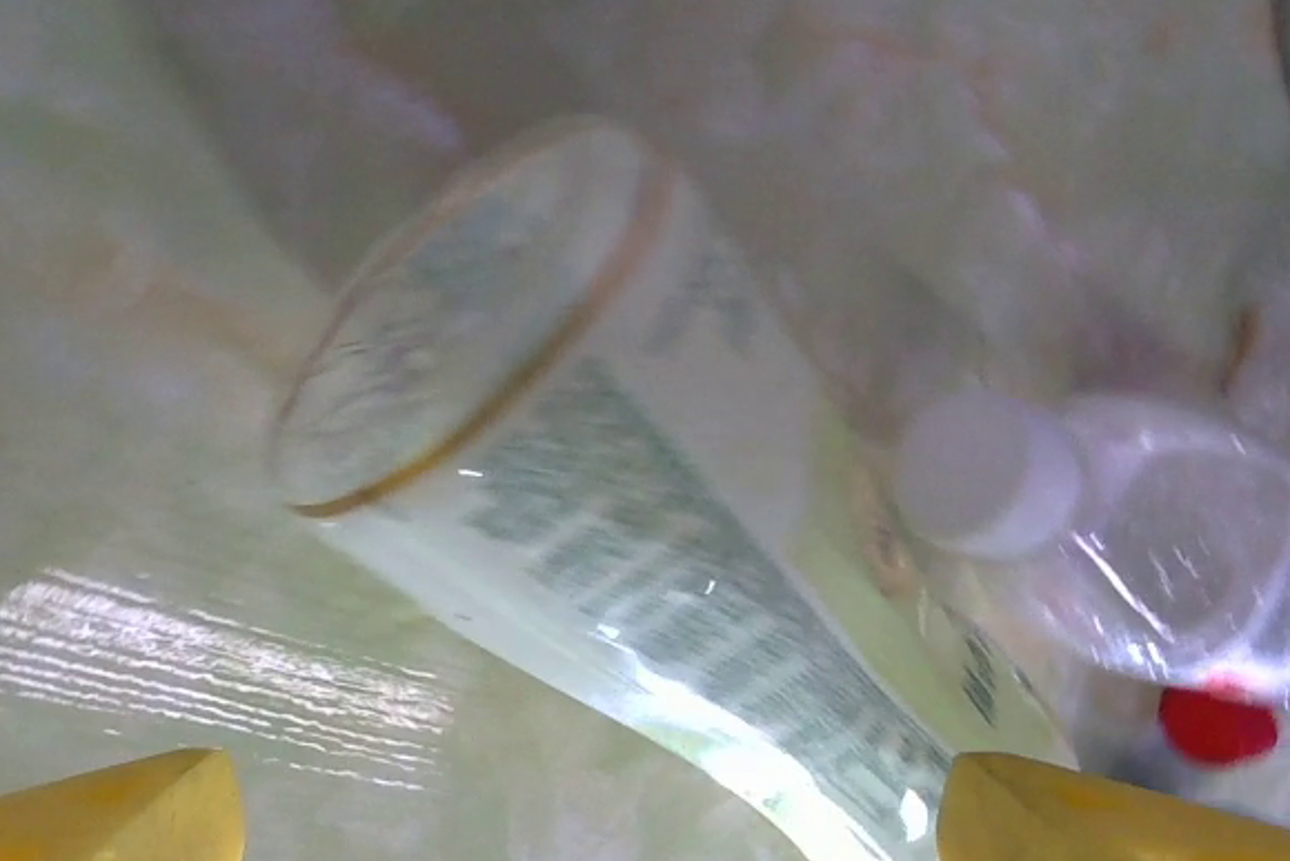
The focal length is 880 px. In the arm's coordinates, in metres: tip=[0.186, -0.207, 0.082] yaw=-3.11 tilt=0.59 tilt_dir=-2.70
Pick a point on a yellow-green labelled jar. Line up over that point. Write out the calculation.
Yellow-green labelled jar: pixel (601, 495)
Going straight down, the gripper lands at: (515, 670)
Gap right in the image ≈ 0.004 m
Gap up in the image ≈ 0.027 m
Image right, in the arm's axes = (cos(yaw), sin(yaw)) = (cos(-3.11), sin(-3.11)) = (-1.000, -0.032)
Image up, in the arm's axes = (-sin(yaw), cos(yaw)) = (0.032, -1.000)
Move = gap right × image right + gap up × image up = 0.004 × (-1.000, -0.032) + 0.027 × (0.032, -1.000) = (-0.003, -0.027) m
New position = tip + move = (0.186, -0.207) + (-0.003, -0.027) = (0.183, -0.234) m
Length of the move = √((-0.003)² + (-0.027)²) = 0.027 m
Lined up before the move (within 0.02 m)? 0.027 ≥ 0.02, so no
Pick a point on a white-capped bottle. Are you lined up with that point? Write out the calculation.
White-capped bottle: pixel (990, 472)
Going straight down, the gripper lands at: (515, 670)
Gap right in the image ≈ 0.103 m
Gap up in the image ≈ 0.009 m
Image right, in the arm's axes = (cos(yaw), sin(yaw)) = (cos(-3.11), sin(-3.11)) = (-1.000, -0.032)
Image up, in the arm's axes = (-sin(yaw), cos(yaw)) = (0.032, -1.000)
Move = gap right × image right + gap up × image up = 0.103 × (-1.000, -0.032) + 0.009 × (0.032, -1.000) = (-0.103, -0.012) m
New position = tip + move = (0.186, -0.207) + (-0.103, -0.012) = (0.083, -0.219) m
Length of the move = √((-0.103)² + (-0.012)²) = 0.104 m
Lined up (within 0.02 m)? 0.104 ≥ 0.02, so no
